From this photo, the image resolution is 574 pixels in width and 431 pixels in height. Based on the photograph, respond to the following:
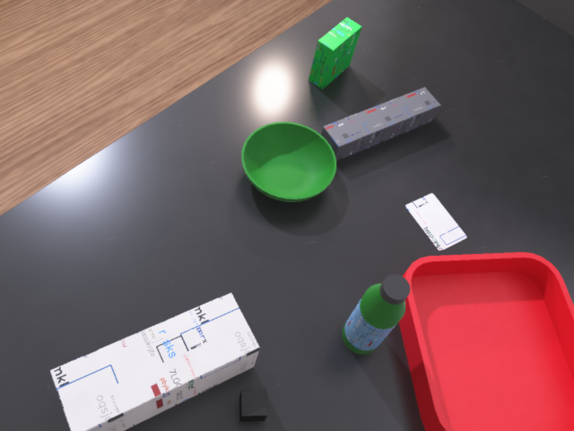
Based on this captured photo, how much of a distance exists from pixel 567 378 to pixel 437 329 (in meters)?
0.18

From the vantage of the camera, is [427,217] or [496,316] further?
[427,217]

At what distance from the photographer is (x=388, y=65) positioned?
1015 mm

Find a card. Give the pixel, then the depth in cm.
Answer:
[436,222], 85.1 cm

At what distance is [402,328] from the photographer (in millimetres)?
747

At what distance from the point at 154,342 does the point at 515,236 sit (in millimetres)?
549

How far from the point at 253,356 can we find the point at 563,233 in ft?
1.73

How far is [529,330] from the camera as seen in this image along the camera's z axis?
77.7 centimetres

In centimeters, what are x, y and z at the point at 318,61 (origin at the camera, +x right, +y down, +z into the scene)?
(5.1, -24.6, 92.2)

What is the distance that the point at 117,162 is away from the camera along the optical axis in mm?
823

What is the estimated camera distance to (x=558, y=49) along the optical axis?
3.634 feet

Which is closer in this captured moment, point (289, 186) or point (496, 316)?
point (496, 316)

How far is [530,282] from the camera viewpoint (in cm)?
81.7

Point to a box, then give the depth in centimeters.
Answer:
[334,53], 90.0 centimeters

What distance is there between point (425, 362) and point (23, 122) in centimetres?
171.2

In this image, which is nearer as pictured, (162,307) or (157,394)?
(157,394)

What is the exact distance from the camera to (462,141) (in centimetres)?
94.5

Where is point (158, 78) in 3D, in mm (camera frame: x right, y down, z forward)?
(-477, -507, 2134)

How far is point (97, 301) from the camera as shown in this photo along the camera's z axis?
71.2 centimetres
